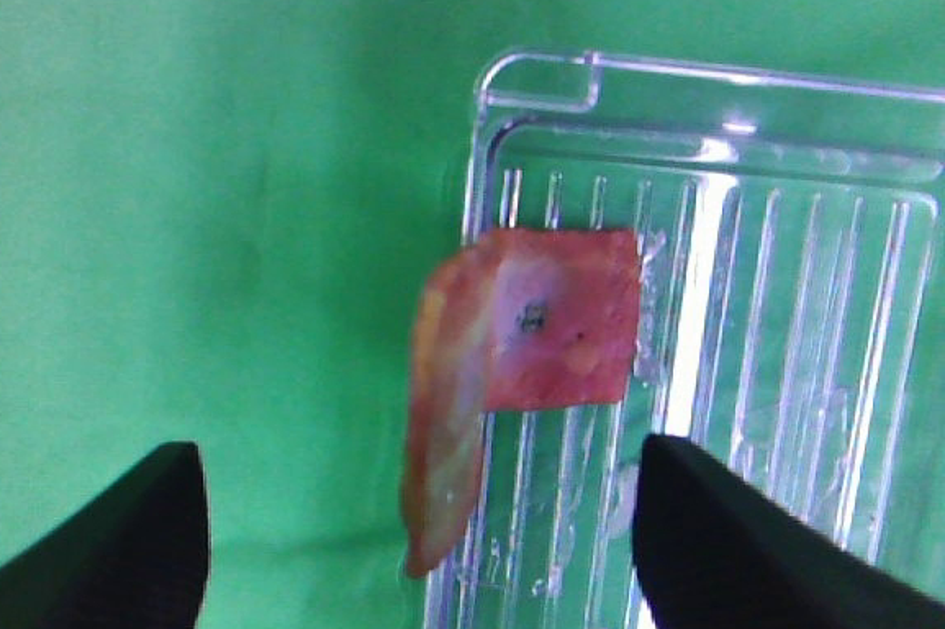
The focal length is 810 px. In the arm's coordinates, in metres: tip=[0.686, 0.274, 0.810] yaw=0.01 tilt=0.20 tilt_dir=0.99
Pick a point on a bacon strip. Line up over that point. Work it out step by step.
Bacon strip: at (528, 328)
Spot straight below the gripper: (417, 495)
Offset right in the image ≈ 0.036 m
Offset up in the image ≈ 0.007 m
Image right, in the arm's axes = (cos(yaw), sin(yaw)) = (cos(0.01), sin(0.01)) = (1.000, 0.010)
Image up, in the arm's axes = (-sin(yaw), cos(yaw)) = (-0.010, 1.000)
Move = offset right × image right + offset up × image up = 0.036 × (1.000, 0.010) + 0.007 × (-0.010, 1.000) = (0.036, 0.007) m
Target = tip + move = (0.686, 0.274) + (0.036, 0.007) = (0.722, 0.281) m
Length of the move = √(0.036² + 0.007²) = 0.037 m
Lined up before the move (within 0.02 m)? 0.037 ≥ 0.02, so no
